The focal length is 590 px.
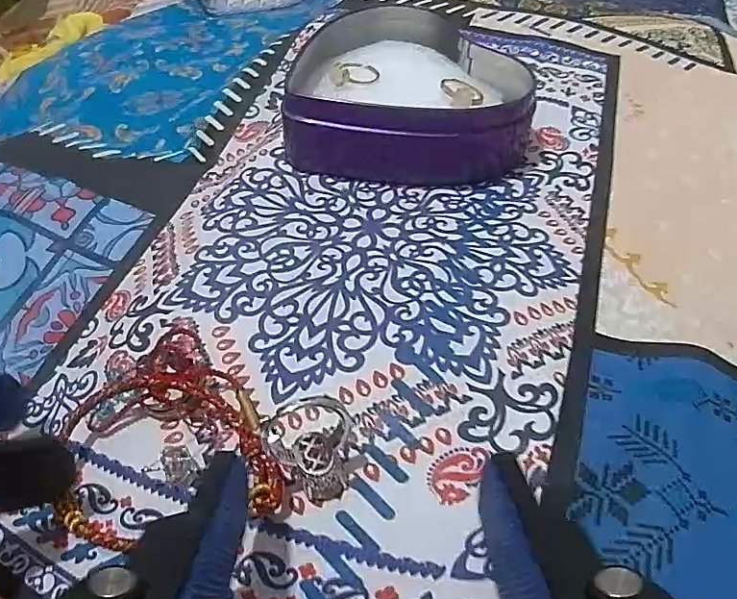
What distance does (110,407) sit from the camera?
169 millimetres

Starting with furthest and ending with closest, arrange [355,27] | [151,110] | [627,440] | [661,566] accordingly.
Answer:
[151,110] > [355,27] > [627,440] > [661,566]

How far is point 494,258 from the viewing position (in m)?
0.20

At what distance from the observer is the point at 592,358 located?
0.17 metres

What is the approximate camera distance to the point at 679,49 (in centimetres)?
30.0

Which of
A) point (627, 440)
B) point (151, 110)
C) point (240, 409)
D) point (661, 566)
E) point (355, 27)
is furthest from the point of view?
point (151, 110)

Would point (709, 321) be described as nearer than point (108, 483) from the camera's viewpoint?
No

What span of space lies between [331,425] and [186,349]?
5.5 cm

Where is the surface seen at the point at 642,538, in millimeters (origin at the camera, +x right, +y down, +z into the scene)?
(62, 53, 116)

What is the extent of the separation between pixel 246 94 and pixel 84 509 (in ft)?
0.70

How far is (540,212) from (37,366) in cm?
19.4

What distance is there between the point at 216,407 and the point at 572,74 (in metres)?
0.23

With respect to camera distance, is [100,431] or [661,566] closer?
[661,566]

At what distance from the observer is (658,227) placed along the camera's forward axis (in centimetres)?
20.8

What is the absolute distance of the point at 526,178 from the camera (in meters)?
0.23

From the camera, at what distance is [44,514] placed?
0.14m

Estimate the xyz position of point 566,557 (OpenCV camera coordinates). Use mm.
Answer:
(31, 40, 84)

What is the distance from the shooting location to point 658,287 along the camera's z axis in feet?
0.62

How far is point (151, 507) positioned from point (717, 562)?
143 mm

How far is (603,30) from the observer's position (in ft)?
1.00

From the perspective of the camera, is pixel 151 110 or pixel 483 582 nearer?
pixel 483 582

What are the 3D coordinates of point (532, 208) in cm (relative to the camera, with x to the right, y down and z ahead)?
(6.2, -3.5, 21.7)

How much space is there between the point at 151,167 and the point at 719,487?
0.833 ft
